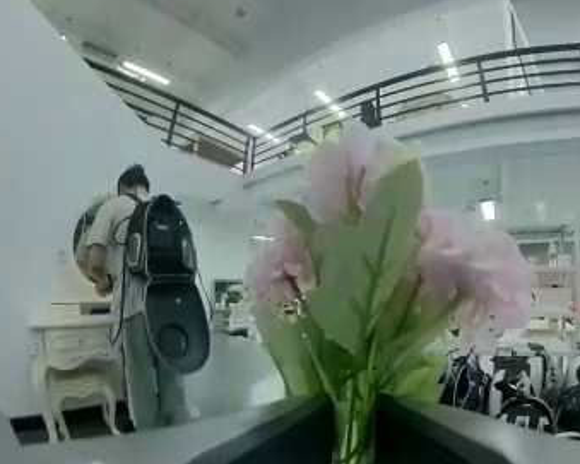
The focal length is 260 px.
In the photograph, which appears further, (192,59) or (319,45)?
(192,59)

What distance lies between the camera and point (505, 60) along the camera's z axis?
6.952 ft

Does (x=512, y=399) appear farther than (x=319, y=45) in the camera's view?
No

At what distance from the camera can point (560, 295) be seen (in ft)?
4.490

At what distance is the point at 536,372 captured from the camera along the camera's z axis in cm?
112.3

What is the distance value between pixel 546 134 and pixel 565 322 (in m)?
1.930

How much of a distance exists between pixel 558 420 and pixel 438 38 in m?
5.775

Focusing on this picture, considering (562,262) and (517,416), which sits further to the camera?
(562,262)

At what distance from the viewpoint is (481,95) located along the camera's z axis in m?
2.207

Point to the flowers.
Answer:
[384,249]

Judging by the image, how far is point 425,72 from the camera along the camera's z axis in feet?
8.889

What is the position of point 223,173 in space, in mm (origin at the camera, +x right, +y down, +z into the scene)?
(-1122, -969, 4430)

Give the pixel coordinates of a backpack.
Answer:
[153, 290]

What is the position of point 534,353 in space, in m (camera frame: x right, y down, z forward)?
(1.818, 0.904, 1.245)

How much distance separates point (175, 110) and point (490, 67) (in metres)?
4.272

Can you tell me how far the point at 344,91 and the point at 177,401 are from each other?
6.470m

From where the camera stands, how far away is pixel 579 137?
4.494 feet

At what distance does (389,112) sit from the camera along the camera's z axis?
3160 millimetres

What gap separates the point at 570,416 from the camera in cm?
60.9
